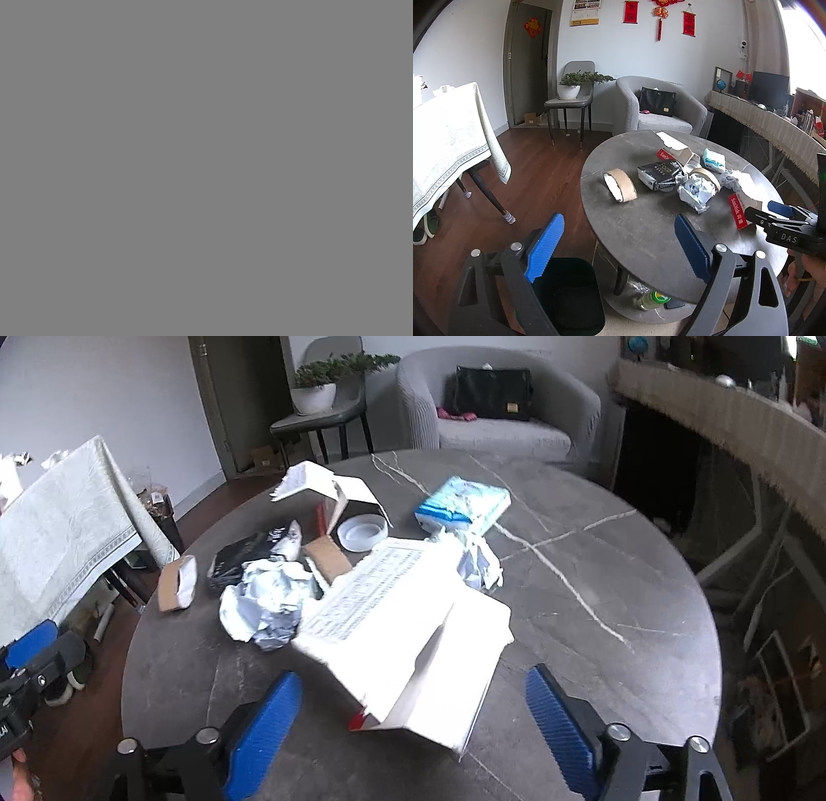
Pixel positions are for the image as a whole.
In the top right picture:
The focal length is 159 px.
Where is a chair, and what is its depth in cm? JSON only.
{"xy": [571, 103], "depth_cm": 120.5}
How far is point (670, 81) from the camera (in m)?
1.406
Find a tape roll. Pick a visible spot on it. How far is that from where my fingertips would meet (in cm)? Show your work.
Where the fingertips would meet: pixel (618, 212), depth ≈ 13.1 cm
Tape roll: pixel (621, 185), depth ≈ 20.7 cm
Ahead = object depth − fingertip depth = 20.7 − 13.1 = 7.6 cm
Right of the fingertips ≈ 0.4 cm
Down from the fingertips ≈ -1.7 cm
Total distance = √(ahead² + right² + down²) = √(7.6² + 0.4² + (-1.7)²) = 7.8 cm
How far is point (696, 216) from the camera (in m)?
0.203
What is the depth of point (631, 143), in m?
0.378
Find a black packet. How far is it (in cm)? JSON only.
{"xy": [658, 175], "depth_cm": 23.8}
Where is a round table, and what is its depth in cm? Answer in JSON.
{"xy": [645, 232], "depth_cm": 17.8}
